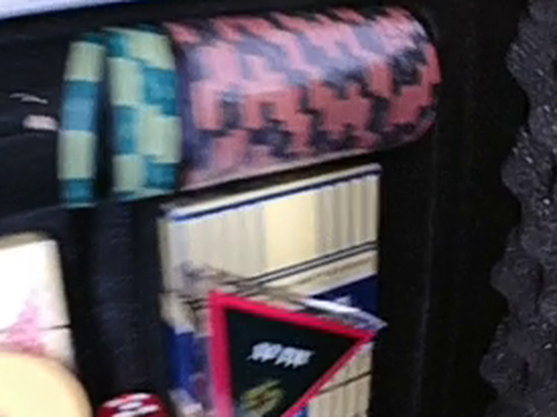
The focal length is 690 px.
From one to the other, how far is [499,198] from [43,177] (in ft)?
0.433

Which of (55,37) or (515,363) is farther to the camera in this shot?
(515,363)

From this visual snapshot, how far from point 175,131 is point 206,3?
1.33 inches

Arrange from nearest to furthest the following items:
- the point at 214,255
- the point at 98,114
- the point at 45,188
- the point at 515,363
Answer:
the point at 98,114
the point at 45,188
the point at 214,255
the point at 515,363

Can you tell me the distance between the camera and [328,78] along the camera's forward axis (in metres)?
0.159

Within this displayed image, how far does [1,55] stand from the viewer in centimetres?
13.7

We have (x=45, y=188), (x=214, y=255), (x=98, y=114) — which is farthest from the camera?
(x=214, y=255)

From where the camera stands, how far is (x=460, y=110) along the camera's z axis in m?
0.190

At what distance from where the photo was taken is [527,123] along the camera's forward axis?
0.634ft

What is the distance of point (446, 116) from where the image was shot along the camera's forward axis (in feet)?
0.621

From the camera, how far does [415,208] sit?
0.661 feet

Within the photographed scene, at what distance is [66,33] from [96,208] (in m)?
0.048

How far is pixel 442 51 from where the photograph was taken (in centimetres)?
18.2

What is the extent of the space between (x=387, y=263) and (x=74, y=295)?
9.7 centimetres

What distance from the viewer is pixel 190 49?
145mm

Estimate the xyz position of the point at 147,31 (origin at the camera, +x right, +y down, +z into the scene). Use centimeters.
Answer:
(-2.8, -3.8, 14.4)

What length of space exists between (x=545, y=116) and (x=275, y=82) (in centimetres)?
8.2

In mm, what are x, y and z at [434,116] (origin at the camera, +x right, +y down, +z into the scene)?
(43, -25, 187)

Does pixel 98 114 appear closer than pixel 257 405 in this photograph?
Yes

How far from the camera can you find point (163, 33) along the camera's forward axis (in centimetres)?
14.5

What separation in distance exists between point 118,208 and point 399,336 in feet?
0.339

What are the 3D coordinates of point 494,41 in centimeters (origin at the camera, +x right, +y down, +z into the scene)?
(6.2, -4.7, 18.7)

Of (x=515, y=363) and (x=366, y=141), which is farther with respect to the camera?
(x=515, y=363)
